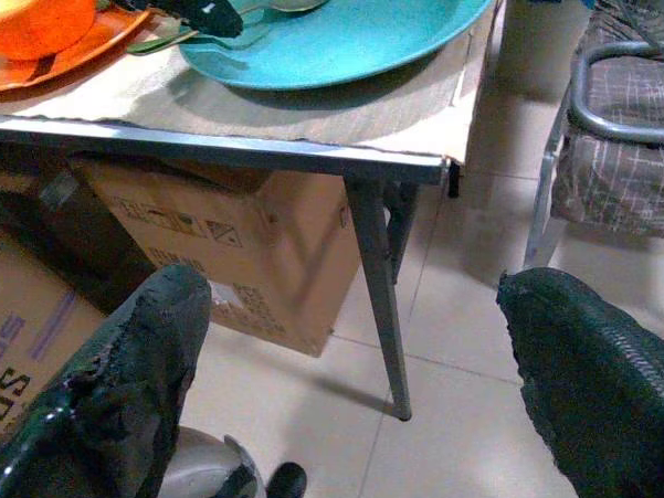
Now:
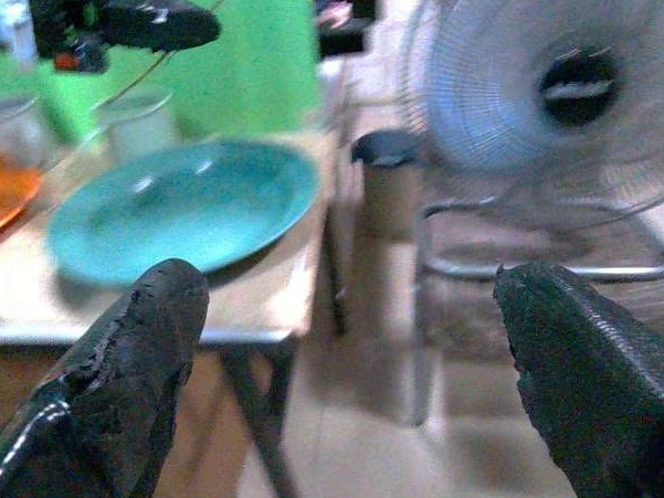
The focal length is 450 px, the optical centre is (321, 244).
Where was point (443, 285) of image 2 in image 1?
[595, 148]
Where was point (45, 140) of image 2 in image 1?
out of view
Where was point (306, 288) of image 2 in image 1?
[465, 115]
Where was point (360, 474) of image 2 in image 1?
[455, 330]
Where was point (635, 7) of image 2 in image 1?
out of view
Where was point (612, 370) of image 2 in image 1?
on the gripper
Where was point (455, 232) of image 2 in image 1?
[626, 86]
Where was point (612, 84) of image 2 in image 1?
out of view
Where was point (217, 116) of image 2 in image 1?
out of view
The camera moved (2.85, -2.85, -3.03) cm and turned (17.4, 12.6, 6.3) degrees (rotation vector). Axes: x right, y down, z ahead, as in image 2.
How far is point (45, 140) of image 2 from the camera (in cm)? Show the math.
Match in image 1: out of view, so can't triangulate
Estimated depth ≈ 53.7 cm
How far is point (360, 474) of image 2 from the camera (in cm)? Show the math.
Match in image 1: (455, 330)
Lens distortion: small
With the camera's turn undone = (455, 330) rotated by (-17.4, -12.6, -6.3) degrees = (377, 466)
Parallax in x = 377 - 360 = 17 px
Pixels from centre = 377 - 321 = 56 px
Depth = (focal length × move right - pixels from centre × move ahead) / parallax = (450 × 2.85 - 56 × (-3.03)) / 17 = (1282.5 - (-169.68)) / 17 = 1452.18 / 17 = 85.4 cm
